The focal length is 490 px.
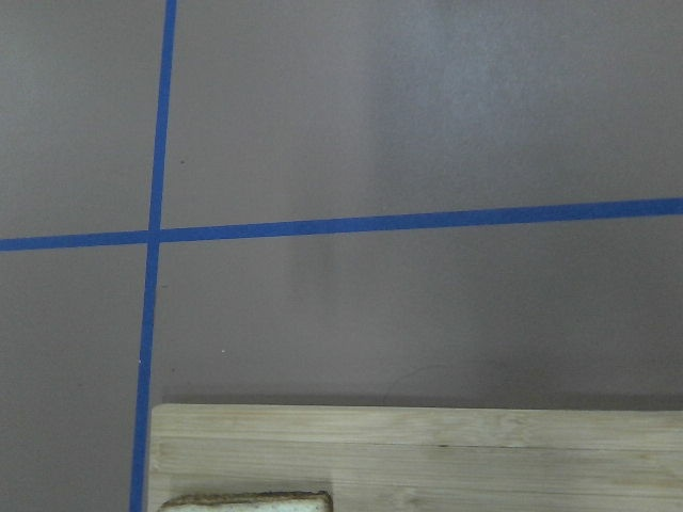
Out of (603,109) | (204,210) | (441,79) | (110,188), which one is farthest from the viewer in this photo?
(110,188)

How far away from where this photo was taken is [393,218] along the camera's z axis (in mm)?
335

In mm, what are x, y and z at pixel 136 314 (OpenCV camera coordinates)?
(-155, 45, 371)

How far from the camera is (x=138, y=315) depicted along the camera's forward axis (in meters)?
0.370

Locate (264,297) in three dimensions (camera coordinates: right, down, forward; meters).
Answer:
(-0.056, 0.030, 0.348)

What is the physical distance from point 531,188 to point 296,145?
0.545 feet

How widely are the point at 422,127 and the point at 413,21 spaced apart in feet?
0.268

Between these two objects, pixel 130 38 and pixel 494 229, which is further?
pixel 130 38

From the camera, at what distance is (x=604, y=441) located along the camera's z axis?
26.6 centimetres

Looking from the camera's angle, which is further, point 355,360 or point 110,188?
point 110,188

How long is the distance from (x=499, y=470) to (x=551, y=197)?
0.548ft

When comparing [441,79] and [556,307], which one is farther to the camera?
[441,79]

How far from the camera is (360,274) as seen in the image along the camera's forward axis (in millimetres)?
334

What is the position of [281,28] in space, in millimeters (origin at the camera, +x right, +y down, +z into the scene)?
(-48, -175, 382)

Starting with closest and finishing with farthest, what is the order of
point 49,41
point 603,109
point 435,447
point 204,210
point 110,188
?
point 435,447 → point 603,109 → point 204,210 → point 110,188 → point 49,41

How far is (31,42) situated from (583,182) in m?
0.476

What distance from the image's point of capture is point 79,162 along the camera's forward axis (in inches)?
16.04

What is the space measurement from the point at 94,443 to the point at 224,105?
0.271 metres

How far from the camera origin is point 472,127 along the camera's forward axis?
1.088 feet

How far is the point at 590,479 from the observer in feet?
0.867

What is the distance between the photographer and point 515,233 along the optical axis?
1.029 feet

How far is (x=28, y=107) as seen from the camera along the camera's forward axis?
1.417 feet

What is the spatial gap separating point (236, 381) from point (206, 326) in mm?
45
